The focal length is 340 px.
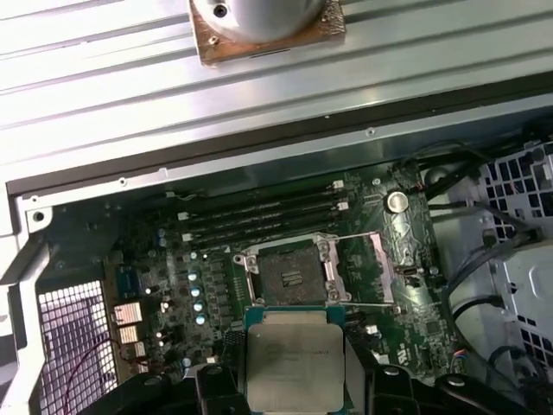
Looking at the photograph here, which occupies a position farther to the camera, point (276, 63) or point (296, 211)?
point (276, 63)

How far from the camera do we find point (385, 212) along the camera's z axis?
0.33 m

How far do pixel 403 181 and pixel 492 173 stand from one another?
0.271 ft

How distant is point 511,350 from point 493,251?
0.475 ft

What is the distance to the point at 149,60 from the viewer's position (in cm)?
36.8

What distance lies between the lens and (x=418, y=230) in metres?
0.33

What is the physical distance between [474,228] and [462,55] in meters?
0.18

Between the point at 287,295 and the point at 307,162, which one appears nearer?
the point at 307,162

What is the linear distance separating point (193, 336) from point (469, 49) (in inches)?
16.09

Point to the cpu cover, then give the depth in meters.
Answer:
[368, 268], 0.327 meters

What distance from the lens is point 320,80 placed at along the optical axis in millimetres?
361

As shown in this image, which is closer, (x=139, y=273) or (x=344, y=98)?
(x=139, y=273)

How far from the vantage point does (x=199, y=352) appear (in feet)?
1.06

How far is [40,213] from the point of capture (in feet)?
0.62

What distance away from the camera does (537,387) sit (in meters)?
0.26

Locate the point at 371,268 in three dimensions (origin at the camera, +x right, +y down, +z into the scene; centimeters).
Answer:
(9.3, 5.5, 32.7)

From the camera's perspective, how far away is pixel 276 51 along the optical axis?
1.187ft

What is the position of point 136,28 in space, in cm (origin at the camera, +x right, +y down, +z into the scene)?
(-15.2, -20.0, 37.2)
